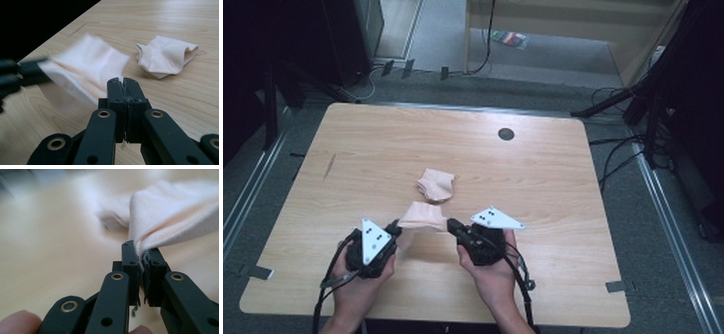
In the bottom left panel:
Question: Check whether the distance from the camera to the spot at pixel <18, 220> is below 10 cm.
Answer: no

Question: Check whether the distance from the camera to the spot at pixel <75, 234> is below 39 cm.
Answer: yes

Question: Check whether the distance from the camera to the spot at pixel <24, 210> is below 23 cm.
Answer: no

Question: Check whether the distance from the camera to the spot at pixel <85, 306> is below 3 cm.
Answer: no

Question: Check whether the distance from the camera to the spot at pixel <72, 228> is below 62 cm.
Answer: yes

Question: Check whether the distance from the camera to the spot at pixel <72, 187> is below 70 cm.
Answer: yes

